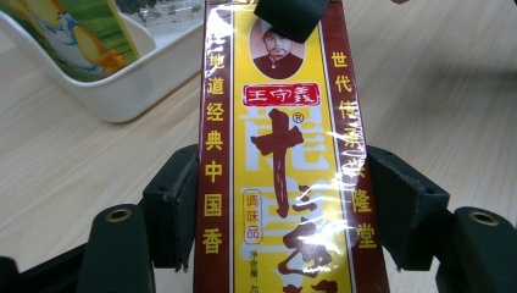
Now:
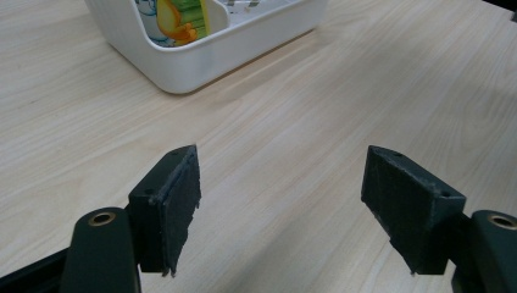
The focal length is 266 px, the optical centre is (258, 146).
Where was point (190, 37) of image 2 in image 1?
[118, 63]
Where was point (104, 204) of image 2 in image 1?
[46, 256]
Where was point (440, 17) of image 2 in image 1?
out of view
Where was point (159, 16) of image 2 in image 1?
[80, 45]
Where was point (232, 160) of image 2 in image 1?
hidden
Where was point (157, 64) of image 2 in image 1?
[87, 98]
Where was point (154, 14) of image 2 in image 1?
[74, 43]
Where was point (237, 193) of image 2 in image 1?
hidden
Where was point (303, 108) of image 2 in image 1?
hidden
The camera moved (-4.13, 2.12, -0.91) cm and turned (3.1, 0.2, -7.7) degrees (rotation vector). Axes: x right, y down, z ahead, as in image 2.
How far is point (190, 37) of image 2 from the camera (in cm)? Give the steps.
Match in image 1: (118, 63)
Lens distortion: small
Corrected for the turn = (118, 63) rotated by (-3.1, -0.2, 7.7) degrees = (130, 61)
Shift in x = 130 − 190 = -60 px
Pixels from centre = 130 − 258 = -128 px
Depth = (focal length × move right − pixels from centre × move ahead) ÷ shift = (266 × (-4.13) − (-128) × (-0.91)) ÷ (-60) = (-1098.58 − 116.48) ÷ (-60) = -1215.06 ÷ (-60) = 20.3 cm
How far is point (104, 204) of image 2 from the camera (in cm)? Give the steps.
Match in image 1: (46, 256)
Lens distortion: small
Corrected for the turn = (46, 256) rotated by (-3.1, -0.2, 7.7) degrees = (26, 243)
Shift in x = 26 − 104 = -78 px
Pixels from centre = 26 − 258 = -232 px
Depth = (focal length × move right − pixels from centre × move ahead) ÷ shift = (266 × (-4.13) − (-232) × (-0.91)) ÷ (-78) = (-1098.58 − 211.12) ÷ (-78) = -1309.7 ÷ (-78) = 16.8 cm
